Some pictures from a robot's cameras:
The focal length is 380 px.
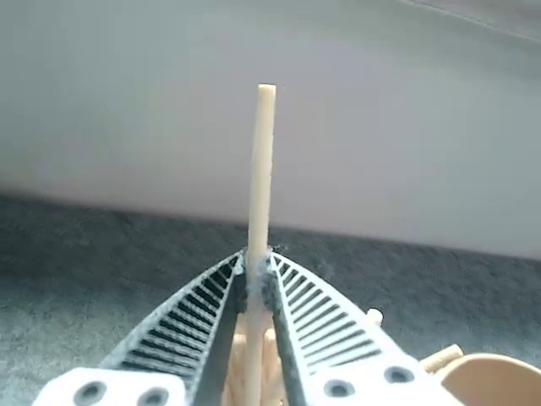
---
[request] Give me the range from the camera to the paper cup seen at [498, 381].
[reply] Approximately 154 mm
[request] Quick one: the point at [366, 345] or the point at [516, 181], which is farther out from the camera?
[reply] The point at [516, 181]
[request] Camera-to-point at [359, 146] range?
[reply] Approximately 317 mm
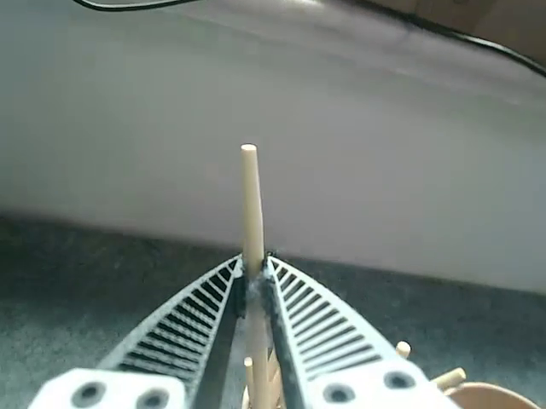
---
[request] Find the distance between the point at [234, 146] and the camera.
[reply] Approximately 325 mm
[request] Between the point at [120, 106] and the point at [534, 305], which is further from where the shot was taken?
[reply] The point at [534, 305]
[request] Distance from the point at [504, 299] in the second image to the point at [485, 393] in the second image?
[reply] Approximately 324 mm
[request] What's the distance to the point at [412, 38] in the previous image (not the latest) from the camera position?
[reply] Approximately 244 mm
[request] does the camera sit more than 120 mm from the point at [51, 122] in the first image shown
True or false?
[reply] True
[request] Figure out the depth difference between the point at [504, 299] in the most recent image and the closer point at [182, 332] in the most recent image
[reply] Approximately 358 mm
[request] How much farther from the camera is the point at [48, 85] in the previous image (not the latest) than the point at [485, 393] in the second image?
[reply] 93 mm
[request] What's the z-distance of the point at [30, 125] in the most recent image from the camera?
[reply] Approximately 314 mm
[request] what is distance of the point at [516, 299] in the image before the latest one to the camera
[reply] Approximately 416 mm
